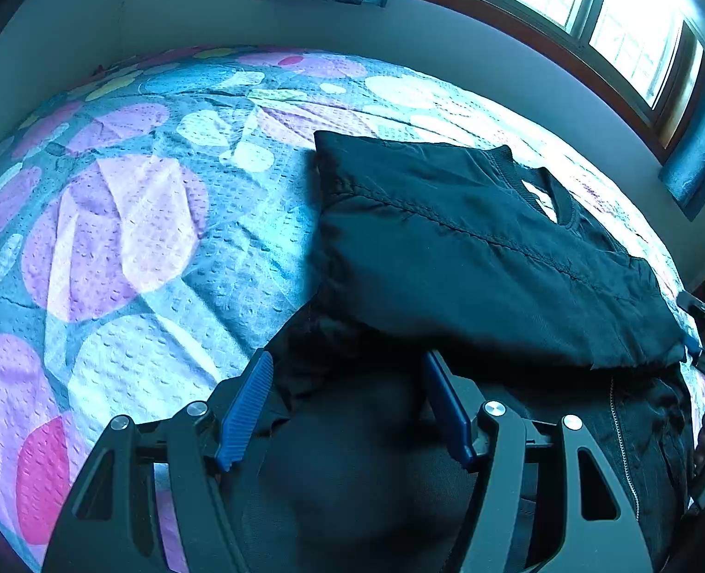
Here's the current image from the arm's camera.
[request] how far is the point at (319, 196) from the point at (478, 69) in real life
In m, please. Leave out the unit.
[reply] 0.701
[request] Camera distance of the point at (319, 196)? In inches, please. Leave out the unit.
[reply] 7.5
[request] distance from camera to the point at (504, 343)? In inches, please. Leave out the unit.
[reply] 4.8
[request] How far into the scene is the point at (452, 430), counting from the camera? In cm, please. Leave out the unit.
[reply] 7.6
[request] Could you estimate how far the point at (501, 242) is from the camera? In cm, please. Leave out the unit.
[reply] 17.1
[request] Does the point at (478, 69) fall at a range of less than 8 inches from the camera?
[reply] No
